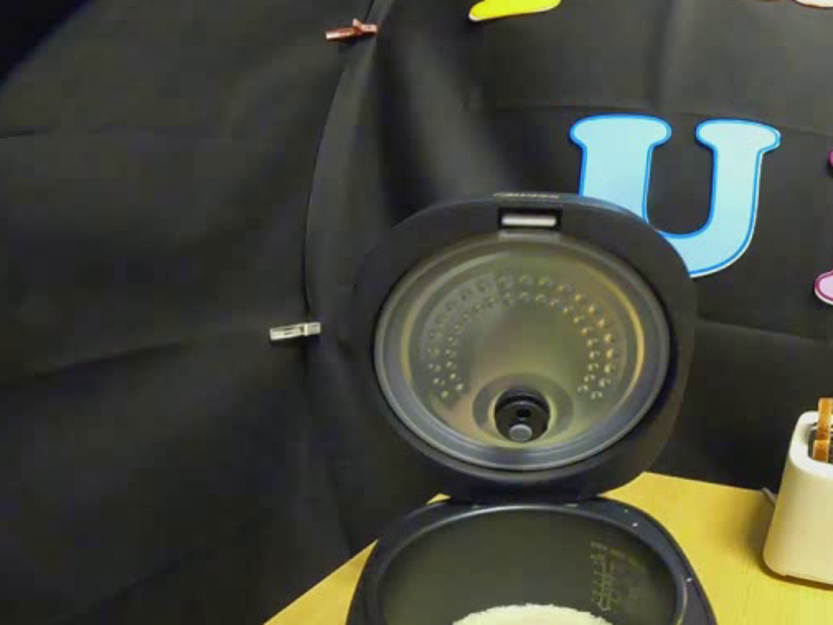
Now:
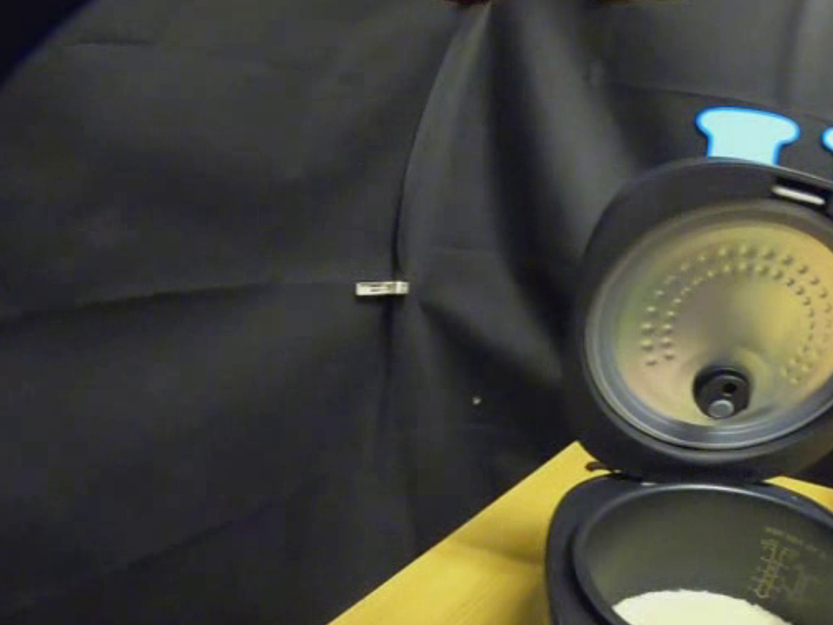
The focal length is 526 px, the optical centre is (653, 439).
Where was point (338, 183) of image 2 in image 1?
[242, 236]
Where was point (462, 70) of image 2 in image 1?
[351, 109]
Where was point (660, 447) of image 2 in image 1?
[476, 472]
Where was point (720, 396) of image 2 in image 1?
[516, 421]
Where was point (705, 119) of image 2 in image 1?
[578, 130]
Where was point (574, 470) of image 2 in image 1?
hidden
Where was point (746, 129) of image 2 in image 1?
[619, 135]
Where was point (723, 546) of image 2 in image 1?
[542, 564]
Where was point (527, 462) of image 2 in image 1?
hidden
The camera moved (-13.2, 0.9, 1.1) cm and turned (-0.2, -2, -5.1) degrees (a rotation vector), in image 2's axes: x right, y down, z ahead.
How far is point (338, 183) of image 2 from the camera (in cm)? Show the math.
Same point in image 1: (242, 236)
Lens distortion: too large to triangulate
Estimated depth: about 61.8 cm
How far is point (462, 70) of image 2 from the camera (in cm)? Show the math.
Same point in image 1: (351, 109)
Lens distortion: too large to triangulate
Estimated depth: about 69.4 cm
